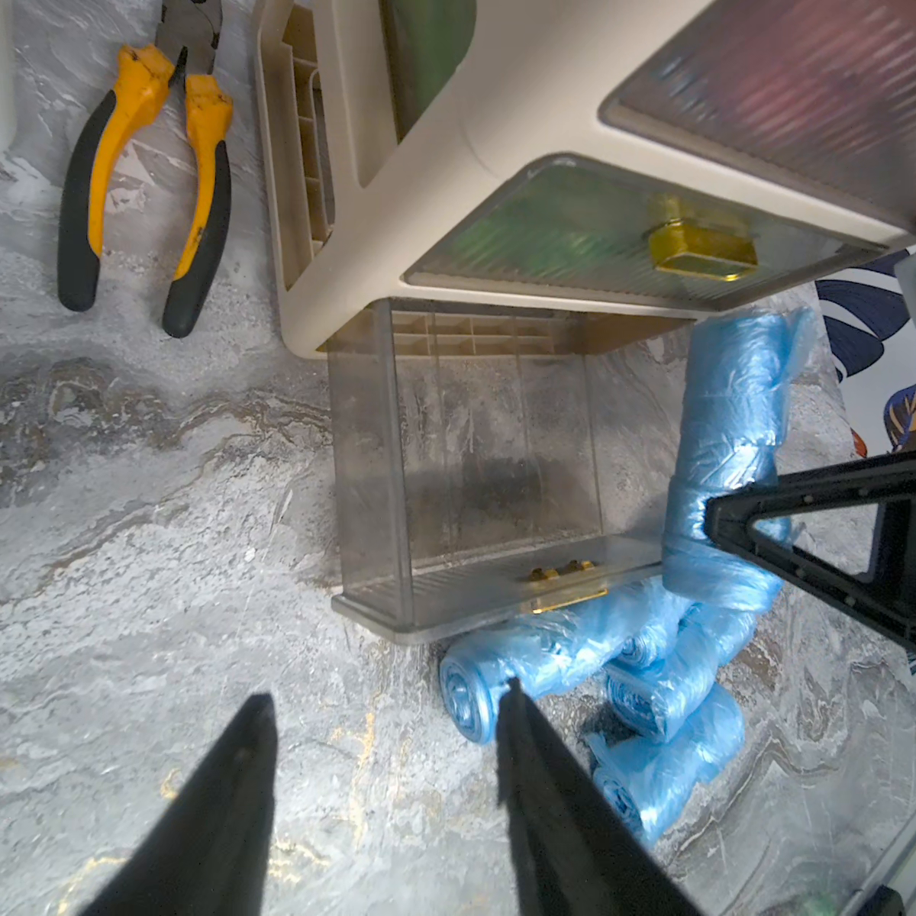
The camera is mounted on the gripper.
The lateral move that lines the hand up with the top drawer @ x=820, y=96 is 8.5 cm to the right.
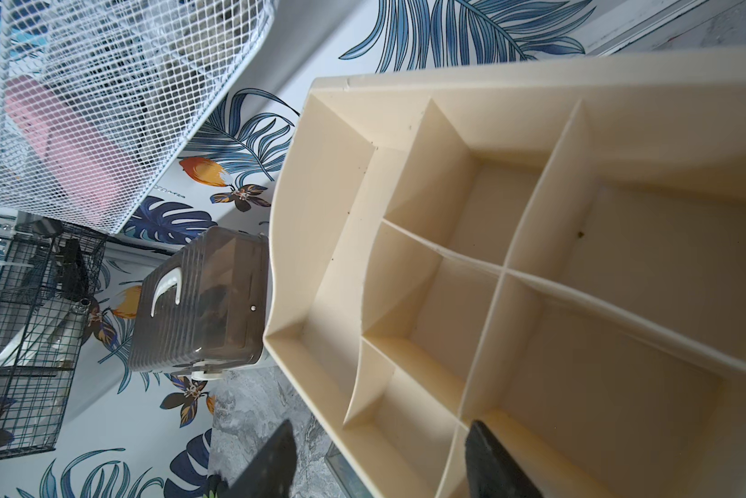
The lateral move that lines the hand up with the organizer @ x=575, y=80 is 5.0 cm to the right.
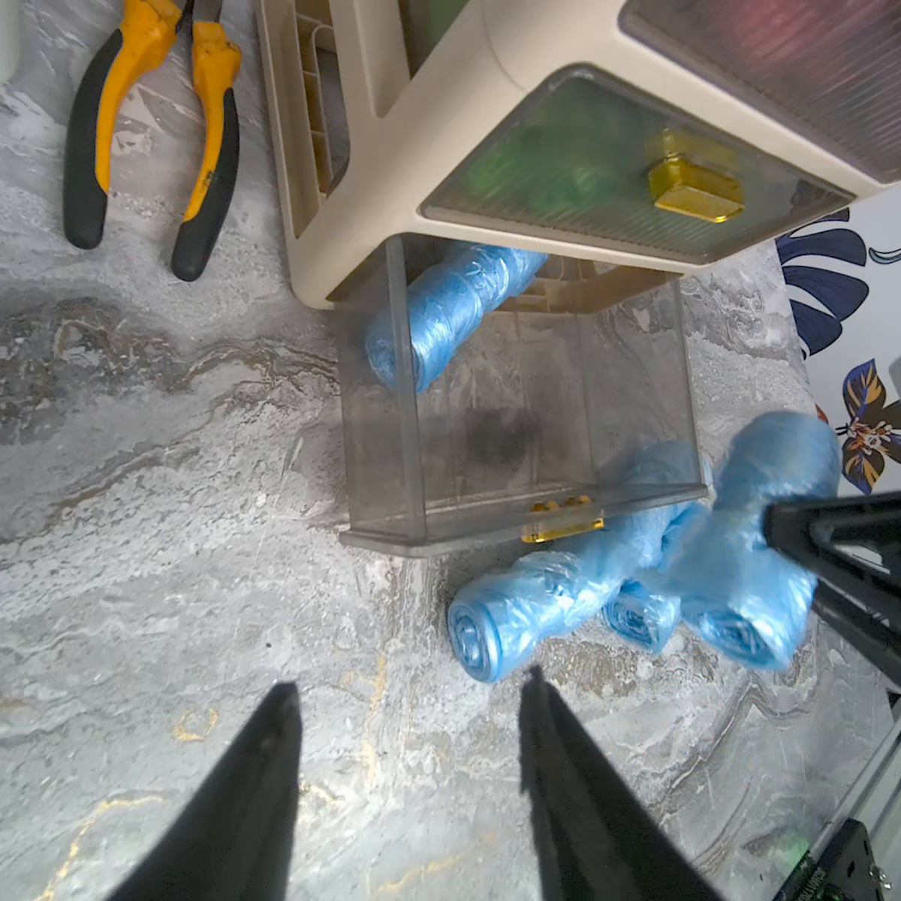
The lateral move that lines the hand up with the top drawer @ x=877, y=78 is 11.7 cm to the right.
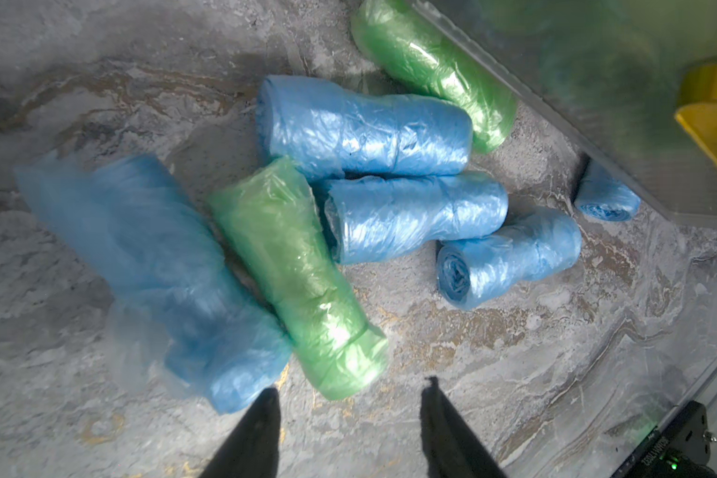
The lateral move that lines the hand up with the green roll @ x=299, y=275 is 2.3 cm to the left.
